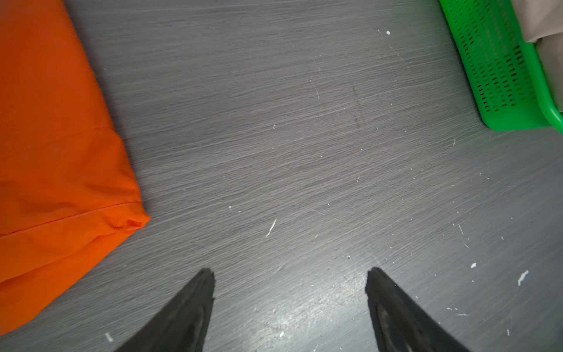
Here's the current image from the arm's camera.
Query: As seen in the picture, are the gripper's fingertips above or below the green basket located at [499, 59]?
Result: The gripper's fingertips appear below the green basket located at [499, 59] in the picture.
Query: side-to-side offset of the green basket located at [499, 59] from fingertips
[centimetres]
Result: From here, 33.6 cm right.
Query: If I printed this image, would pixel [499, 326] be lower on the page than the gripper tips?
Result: Yes.
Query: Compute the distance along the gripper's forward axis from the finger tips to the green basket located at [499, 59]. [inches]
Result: Approx. 11.1 in.
